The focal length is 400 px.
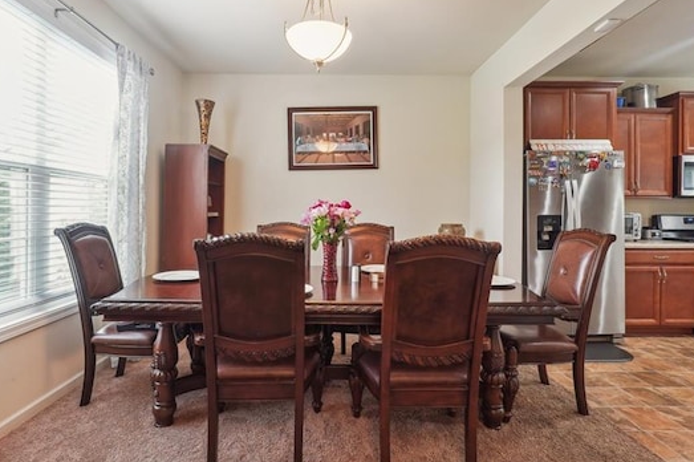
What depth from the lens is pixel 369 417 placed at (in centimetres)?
219

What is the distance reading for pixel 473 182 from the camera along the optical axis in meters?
4.31

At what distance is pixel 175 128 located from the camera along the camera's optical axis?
396cm

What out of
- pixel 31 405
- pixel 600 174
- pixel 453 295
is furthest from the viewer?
pixel 600 174

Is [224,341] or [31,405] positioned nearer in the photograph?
[224,341]

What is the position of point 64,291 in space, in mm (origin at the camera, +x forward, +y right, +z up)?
(2476, -1824, -388)

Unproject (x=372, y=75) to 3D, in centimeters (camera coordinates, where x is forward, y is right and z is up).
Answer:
(424, 27, 168)

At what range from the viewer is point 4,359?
6.36 feet

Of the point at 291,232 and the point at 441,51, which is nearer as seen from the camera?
the point at 291,232

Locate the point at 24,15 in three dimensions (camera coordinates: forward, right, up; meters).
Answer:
(2.08, -1.77, 1.19)

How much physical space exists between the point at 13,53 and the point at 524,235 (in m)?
3.85

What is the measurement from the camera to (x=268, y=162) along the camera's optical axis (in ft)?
13.9

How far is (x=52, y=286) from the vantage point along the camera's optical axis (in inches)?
94.0

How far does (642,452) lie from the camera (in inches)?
76.3

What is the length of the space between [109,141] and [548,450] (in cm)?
339

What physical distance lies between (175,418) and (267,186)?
2.60 meters

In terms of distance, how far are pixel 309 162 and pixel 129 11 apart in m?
2.06

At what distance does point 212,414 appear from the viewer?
1621mm

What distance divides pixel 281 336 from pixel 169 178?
8.24 feet

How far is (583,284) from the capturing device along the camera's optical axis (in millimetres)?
2176

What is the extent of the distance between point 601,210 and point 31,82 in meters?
4.27

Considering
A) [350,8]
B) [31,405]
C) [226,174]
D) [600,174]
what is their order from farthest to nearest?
[226,174]
[600,174]
[350,8]
[31,405]

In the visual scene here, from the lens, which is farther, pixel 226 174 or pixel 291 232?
pixel 226 174
